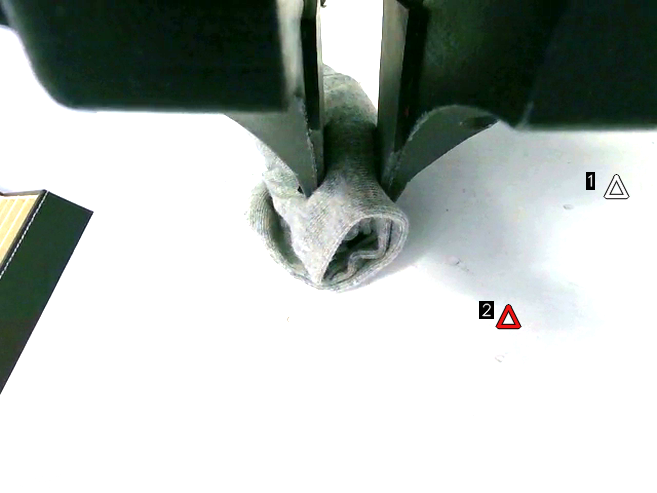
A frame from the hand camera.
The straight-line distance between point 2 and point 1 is 47 millimetres.
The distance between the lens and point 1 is 111 millimetres.
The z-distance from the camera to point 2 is 115 millimetres.
